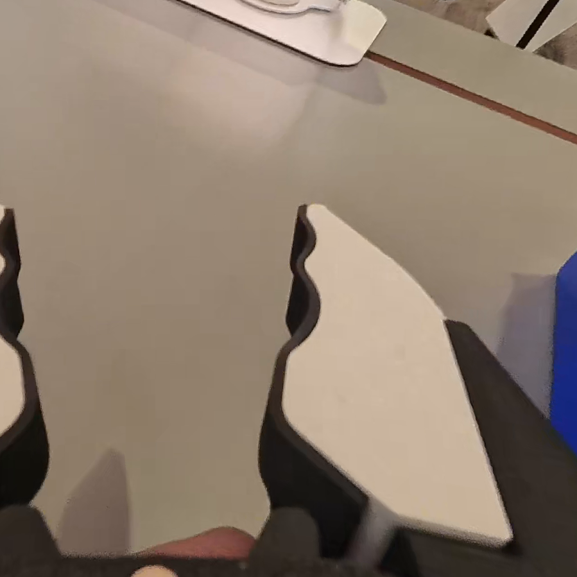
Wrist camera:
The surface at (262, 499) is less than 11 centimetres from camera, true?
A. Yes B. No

B.

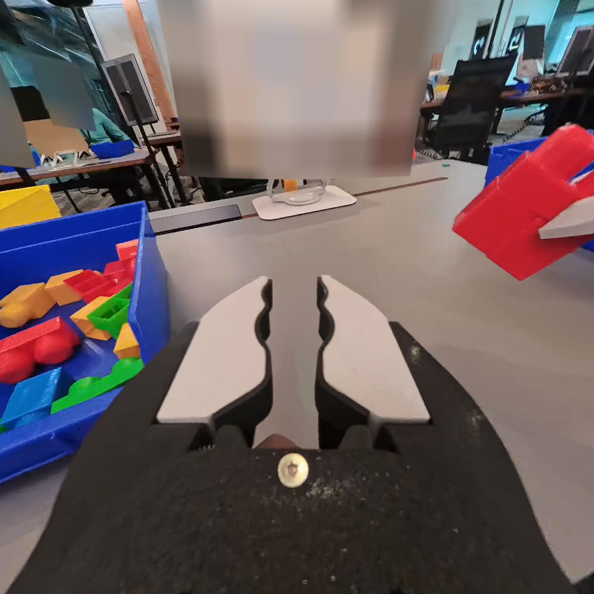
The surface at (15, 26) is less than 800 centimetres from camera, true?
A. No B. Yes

B.

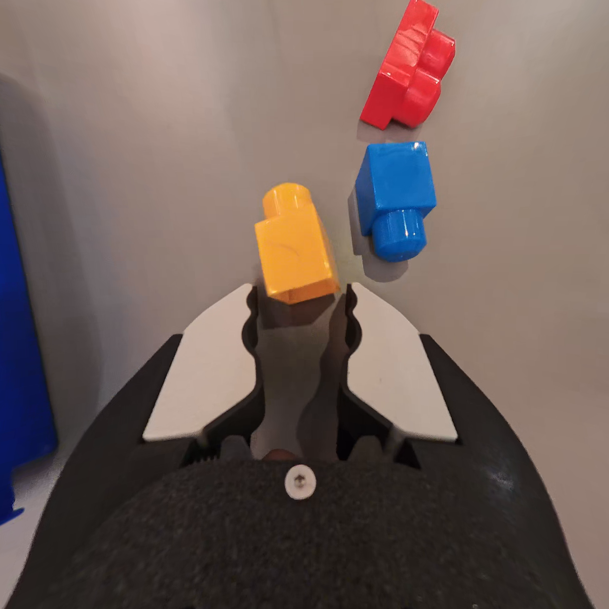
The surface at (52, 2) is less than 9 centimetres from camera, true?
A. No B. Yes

A.

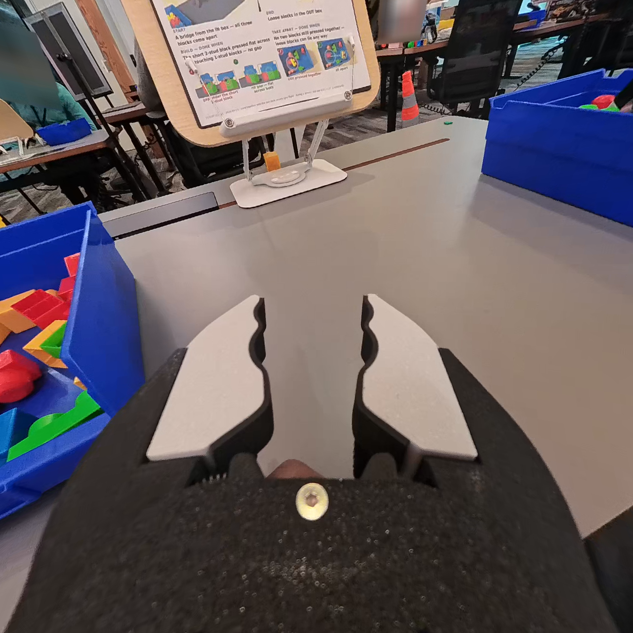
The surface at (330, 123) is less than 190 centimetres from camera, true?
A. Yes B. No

B.

